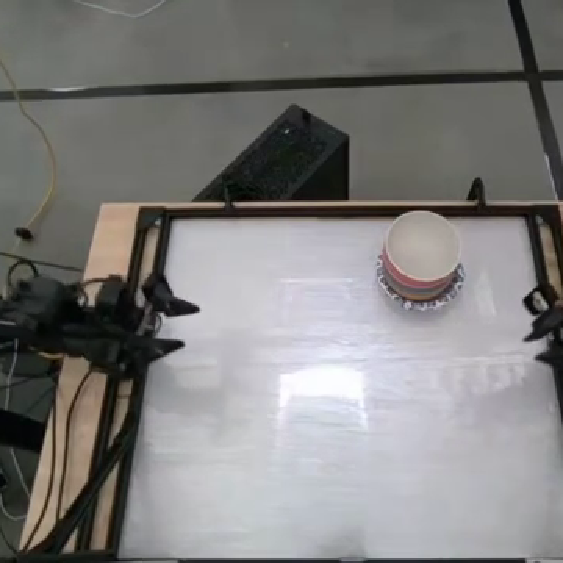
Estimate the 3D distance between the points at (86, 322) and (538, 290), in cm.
70.8
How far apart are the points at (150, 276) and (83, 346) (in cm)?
22.3
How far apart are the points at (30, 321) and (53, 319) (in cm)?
9.8
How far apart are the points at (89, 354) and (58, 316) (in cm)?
20.6
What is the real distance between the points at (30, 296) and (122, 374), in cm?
17.3
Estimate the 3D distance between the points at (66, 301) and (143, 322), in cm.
11.1
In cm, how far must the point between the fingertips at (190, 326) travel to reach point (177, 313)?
5.6
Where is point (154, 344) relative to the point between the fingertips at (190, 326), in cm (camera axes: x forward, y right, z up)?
-3.4, -4.3, -2.5
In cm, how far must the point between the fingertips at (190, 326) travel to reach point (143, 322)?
7.8
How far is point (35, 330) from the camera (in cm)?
74.9
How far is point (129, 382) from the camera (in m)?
0.731
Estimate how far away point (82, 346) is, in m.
0.920
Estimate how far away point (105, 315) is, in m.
0.732
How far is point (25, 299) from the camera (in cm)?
71.2
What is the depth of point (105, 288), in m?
0.724
